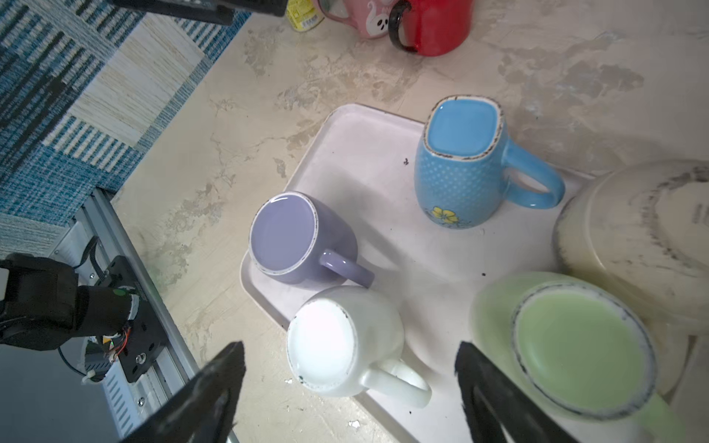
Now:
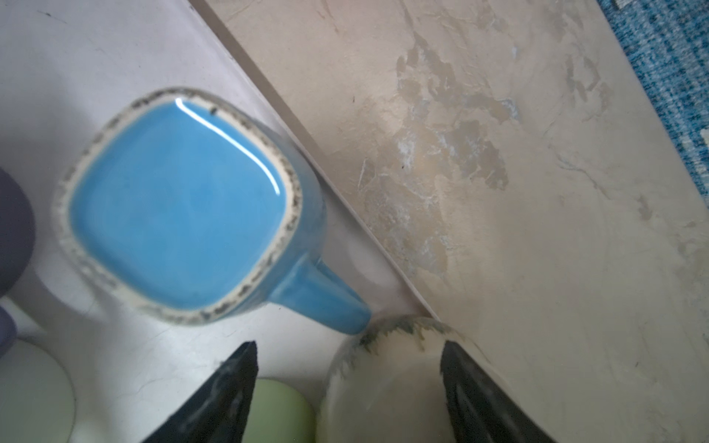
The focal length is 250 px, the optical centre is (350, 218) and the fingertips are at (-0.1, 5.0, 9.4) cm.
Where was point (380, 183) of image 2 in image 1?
[525, 135]
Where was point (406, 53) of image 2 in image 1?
[502, 61]
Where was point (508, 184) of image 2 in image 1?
[644, 79]
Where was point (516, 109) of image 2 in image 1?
[615, 33]
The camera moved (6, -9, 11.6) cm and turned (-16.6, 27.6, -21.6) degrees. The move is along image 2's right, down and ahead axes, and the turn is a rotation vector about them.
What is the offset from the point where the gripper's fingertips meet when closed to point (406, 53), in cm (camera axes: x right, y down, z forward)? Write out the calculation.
Match in image 1: (502, 61)
Lens distortion: small, but non-square pixels can throw off triangulation
Depth by eye ≈ 19.2 cm
Right of the camera ≈ 4.3 cm
Down from the camera ≈ -11.9 cm
From the fingertips = (right, down, depth) - fingertips = (4.3, -11.9, 19.2) - (-0.1, 5.0, 9.4) = (4.4, -16.9, 9.8) cm
Is that point where the fingertips would close? no
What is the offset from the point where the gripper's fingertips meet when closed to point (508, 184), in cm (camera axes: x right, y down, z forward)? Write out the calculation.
Match in image 1: (644, 79)
Lens distortion: small, but non-square pixels can throw off triangulation
Depth by eye ≈ 20.4 cm
Right of the camera ≈ 12.9 cm
Down from the camera ≈ -2.6 cm
From the fingertips = (right, down, depth) - fingertips = (12.9, -2.6, 20.4) - (-0.1, 5.0, 9.4) = (13.0, -7.6, 11.0) cm
Is that point where the fingertips would close? no
